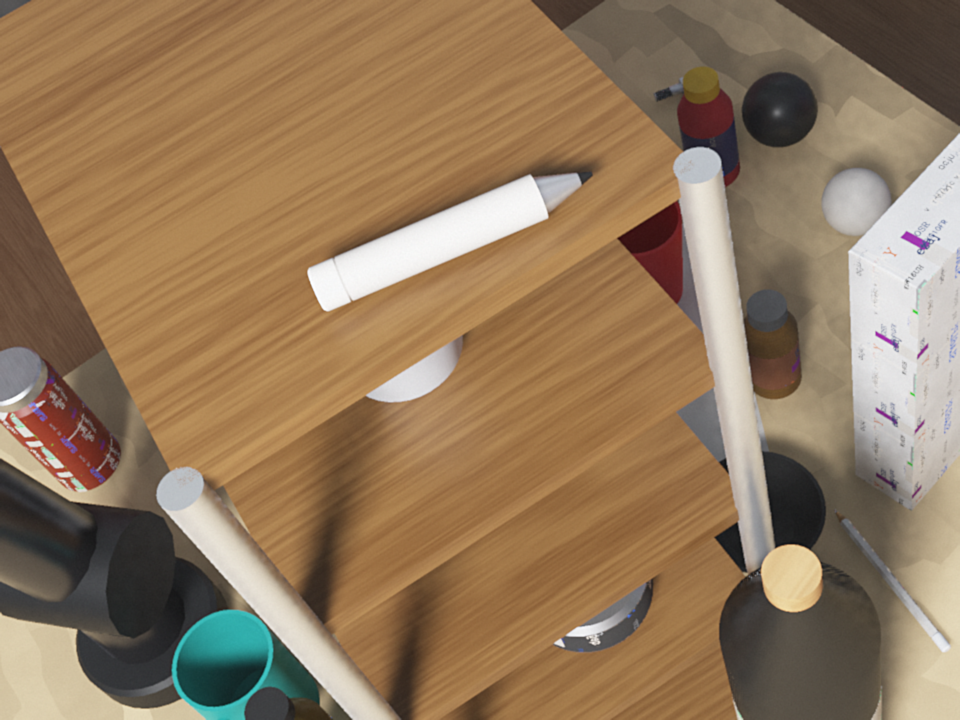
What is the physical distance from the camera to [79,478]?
1220mm

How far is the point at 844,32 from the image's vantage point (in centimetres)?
237.1

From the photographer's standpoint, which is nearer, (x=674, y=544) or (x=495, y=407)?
(x=495, y=407)

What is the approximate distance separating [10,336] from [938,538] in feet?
5.93

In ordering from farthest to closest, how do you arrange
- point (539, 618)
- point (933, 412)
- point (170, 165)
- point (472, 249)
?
1. point (933, 412)
2. point (539, 618)
3. point (170, 165)
4. point (472, 249)

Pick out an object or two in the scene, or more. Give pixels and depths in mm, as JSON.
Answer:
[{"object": "ball", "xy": [779, 109], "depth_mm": 1224}]

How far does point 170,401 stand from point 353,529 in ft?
0.47

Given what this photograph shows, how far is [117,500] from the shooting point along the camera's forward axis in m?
1.23

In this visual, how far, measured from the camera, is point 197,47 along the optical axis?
65.0 centimetres

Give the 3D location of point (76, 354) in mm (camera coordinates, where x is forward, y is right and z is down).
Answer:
(2376, -676, -9)

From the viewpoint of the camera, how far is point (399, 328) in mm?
534

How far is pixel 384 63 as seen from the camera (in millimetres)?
615

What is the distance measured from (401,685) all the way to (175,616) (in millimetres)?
390

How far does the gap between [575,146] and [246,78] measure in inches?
6.37

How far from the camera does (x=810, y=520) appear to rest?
1.06m

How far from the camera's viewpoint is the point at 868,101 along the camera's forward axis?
1281mm

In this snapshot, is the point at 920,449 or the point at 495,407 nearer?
the point at 495,407

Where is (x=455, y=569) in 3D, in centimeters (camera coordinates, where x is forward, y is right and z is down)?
(78.9, -1.4, 11.7)
